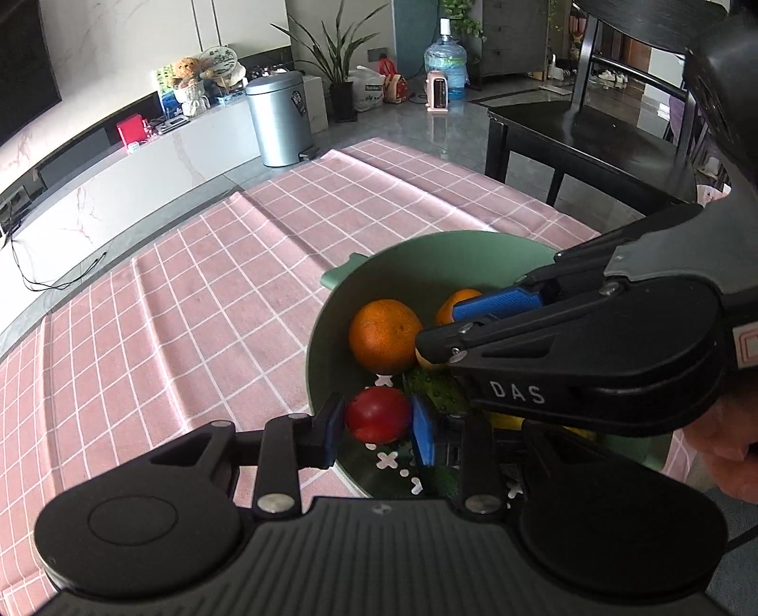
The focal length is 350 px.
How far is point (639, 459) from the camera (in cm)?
12.8
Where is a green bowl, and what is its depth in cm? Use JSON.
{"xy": [427, 240], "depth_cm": 23.9}
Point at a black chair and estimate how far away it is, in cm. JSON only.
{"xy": [592, 142], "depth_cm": 50.7}
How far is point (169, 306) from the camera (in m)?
0.328
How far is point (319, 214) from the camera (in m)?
0.411
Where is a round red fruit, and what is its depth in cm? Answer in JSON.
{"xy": [378, 416], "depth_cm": 14.2}
